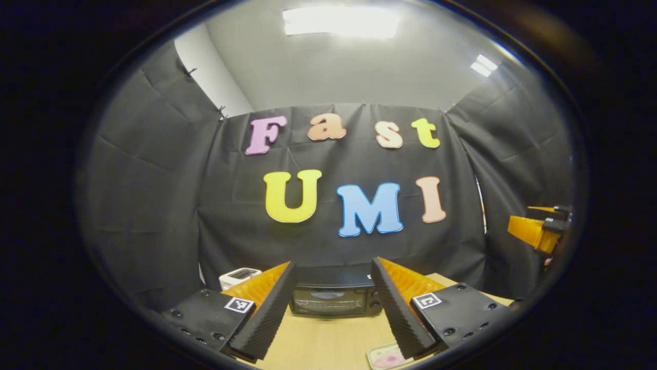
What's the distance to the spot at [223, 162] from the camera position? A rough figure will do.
Somewhere near 1001 mm.
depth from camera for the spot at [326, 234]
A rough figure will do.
That's 832 mm.
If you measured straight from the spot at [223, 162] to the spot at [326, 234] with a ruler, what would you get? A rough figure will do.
My estimate is 910 mm.
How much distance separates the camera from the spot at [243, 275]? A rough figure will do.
577 mm, roughly.
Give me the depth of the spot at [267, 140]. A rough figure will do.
It's roughly 1074 mm from the lens.
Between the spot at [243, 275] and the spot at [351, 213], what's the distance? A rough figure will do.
Straight line: 659 mm.
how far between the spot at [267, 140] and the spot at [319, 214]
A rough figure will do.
They're about 701 mm apart.
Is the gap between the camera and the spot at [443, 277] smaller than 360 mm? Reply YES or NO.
NO
